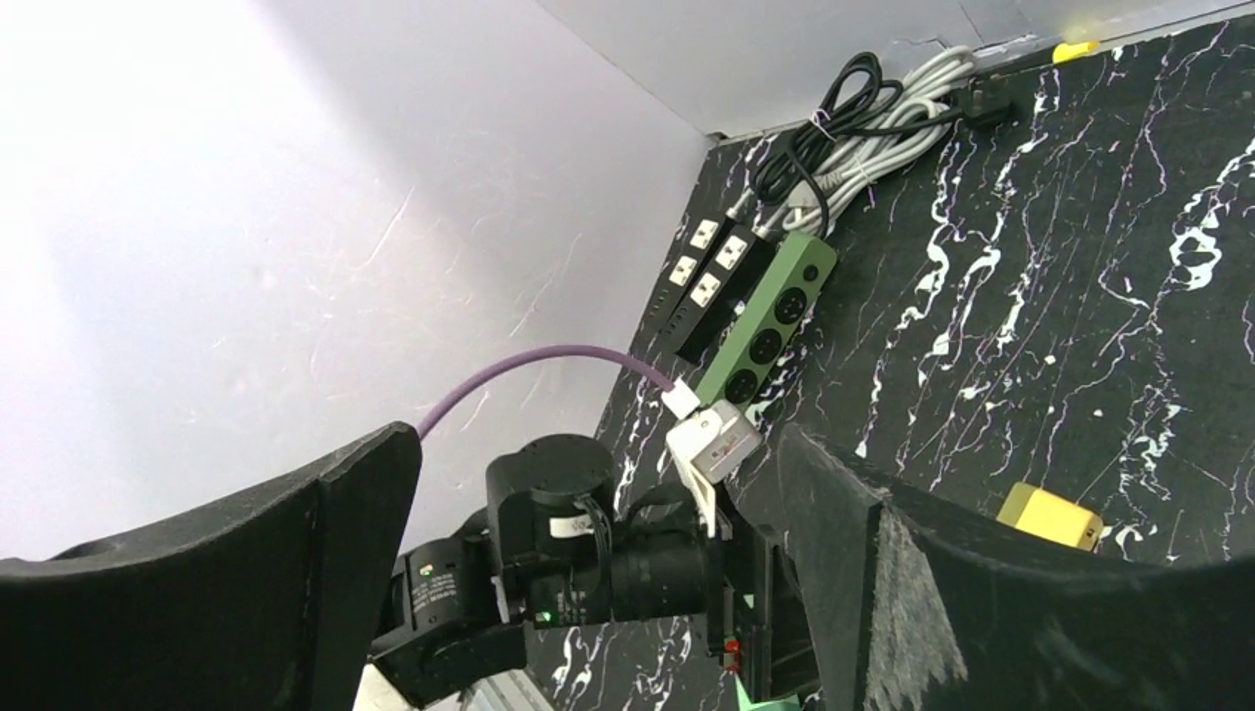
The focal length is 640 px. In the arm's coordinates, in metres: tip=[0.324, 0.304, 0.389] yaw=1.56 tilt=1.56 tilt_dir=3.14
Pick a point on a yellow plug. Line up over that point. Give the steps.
Yellow plug: pixel (1039, 514)
Spot straight below the gripper: (1149, 676)
Error right in the picture: about -0.008 m
Error up in the picture: about 0.086 m
Picture right, in the arm's axes = (cos(yaw), sin(yaw)) = (cos(1.56), sin(1.56)) = (0.011, 1.000)
Picture up, in the arm's axes = (-sin(yaw), cos(yaw)) = (-1.000, 0.011)
Move = error right * picture right + error up * picture up = -0.008 * (0.011, 1.000) + 0.086 * (-1.000, 0.011) = (-0.086, -0.007) m
New position = tip + move = (0.324, 0.304) + (-0.086, -0.007) = (0.238, 0.297) m
Distance to move = sqrt((-0.086)^2 + (-0.007)^2) = 0.086 m
Lined up to begin with (within 0.02 m)? 0.086 >= 0.02, so no
